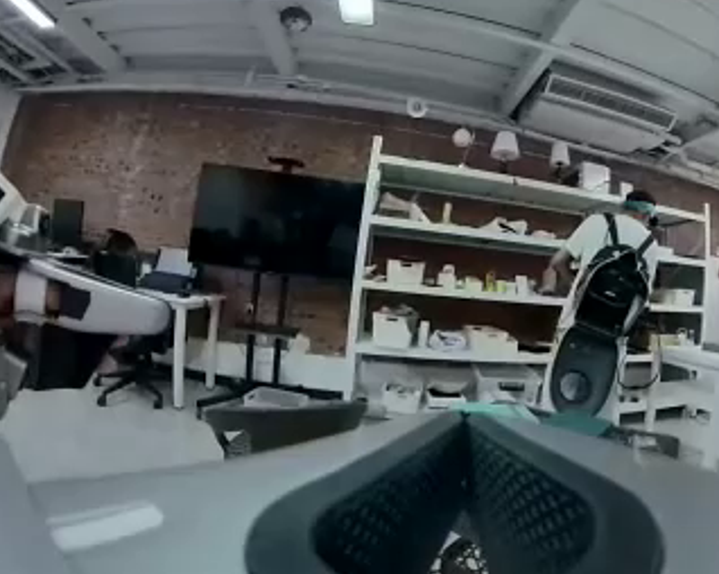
camera range to point (487, 285): 225 cm
point (270, 109) depth beyond point (292, 166): 46 cm
point (193, 150) camera depth: 307 cm
dist point (487, 285) to point (686, 215): 196 cm
spatial distance point (177, 197) to point (292, 166): 130 cm
point (690, 84) depth: 158 cm
distance from camera to point (177, 197): 308 cm
